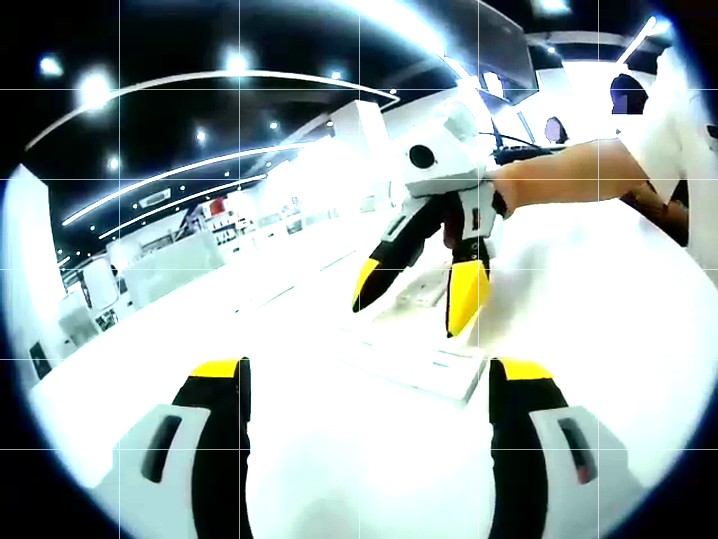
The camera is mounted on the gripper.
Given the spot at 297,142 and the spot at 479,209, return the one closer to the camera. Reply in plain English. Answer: The spot at 479,209 sits closer.
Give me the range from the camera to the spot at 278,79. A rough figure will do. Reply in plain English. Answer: It's 2467 millimetres away.
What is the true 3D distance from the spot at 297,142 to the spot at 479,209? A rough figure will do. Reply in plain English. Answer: 5868 millimetres
